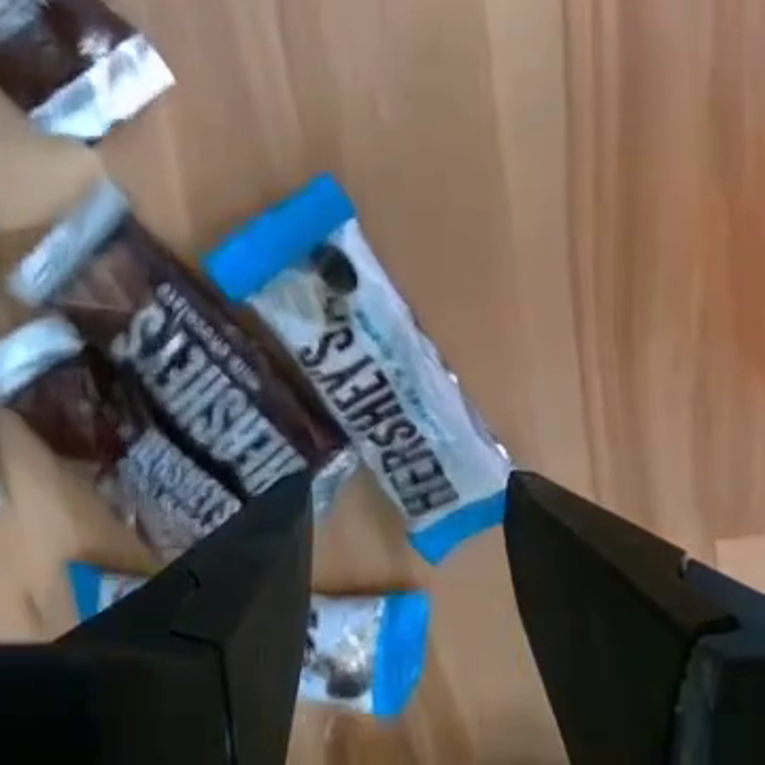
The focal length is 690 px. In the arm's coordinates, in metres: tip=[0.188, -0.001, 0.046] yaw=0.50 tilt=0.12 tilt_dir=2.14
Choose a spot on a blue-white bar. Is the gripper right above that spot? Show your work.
Blue-white bar: pixel (375, 402)
Spot straight below the gripper: (398, 402)
Offset right in the image ≈ -0.006 m
Offset up in the image ≈ 0.000 m
Image right, in the arm's axes = (cos(yaw), sin(yaw)) = (cos(0.50), sin(0.50)) = (0.878, 0.479)
Image up, in the arm's axes = (-sin(yaw), cos(yaw)) = (-0.479, 0.878)
Move = offset right * image right + offset up * image up = -0.006 * (0.878, 0.479) + 0.000 * (-0.479, 0.878) = (-0.005, -0.003) m
Goal = tip + move = (0.188, -0.001) + (-0.005, -0.003) = (0.183, -0.004) m
Distance to move = sqrt((-0.005)^2 + (-0.003)^2) = 0.006 m
Lined up (within 0.02 m)? 0.006 < 0.02, so yes
